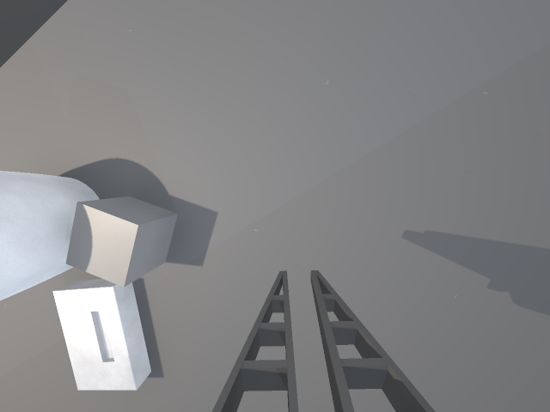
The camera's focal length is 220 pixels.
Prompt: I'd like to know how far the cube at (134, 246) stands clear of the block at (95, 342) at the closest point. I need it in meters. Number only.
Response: 0.028

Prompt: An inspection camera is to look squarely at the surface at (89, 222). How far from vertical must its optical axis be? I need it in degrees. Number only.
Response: 0

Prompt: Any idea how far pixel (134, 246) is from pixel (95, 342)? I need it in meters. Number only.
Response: 0.131

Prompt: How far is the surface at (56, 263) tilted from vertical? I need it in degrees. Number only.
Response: 4

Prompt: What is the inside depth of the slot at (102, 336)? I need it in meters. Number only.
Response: 0.005

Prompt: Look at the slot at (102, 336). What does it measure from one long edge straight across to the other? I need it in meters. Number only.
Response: 0.013

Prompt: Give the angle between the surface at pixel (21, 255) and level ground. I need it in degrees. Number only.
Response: 89

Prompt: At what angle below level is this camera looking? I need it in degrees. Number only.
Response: 80

